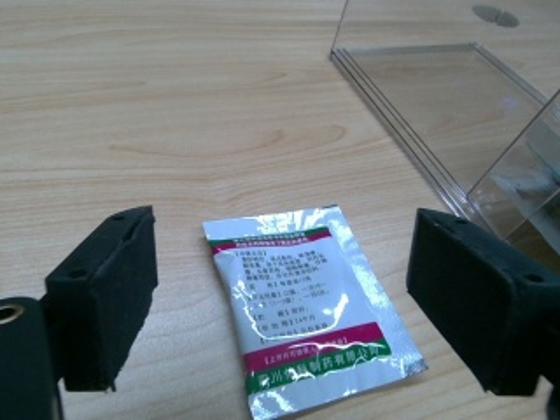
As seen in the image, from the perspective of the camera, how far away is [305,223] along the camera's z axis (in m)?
0.186

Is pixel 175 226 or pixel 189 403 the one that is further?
pixel 175 226

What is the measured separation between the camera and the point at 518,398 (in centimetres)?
15.3

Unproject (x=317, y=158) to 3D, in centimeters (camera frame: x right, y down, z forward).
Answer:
(2.1, -3.0, 22.3)

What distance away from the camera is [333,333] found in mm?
150

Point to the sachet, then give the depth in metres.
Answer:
[308, 307], 0.155 metres

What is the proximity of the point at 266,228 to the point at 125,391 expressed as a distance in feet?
0.290

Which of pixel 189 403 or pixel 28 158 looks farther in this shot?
pixel 28 158

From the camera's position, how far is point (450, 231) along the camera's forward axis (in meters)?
0.089

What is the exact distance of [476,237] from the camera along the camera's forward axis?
0.087 metres

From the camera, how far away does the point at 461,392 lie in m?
0.154

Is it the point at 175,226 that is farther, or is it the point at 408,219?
the point at 408,219

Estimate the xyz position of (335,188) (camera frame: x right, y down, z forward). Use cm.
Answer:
(3.0, -1.2, 21.1)

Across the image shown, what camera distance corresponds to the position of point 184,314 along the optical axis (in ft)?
0.490

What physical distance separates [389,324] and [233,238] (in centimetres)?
7.4

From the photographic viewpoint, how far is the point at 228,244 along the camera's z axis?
0.542 ft

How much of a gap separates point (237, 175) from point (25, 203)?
10.2 cm

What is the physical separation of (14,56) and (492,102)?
302 mm
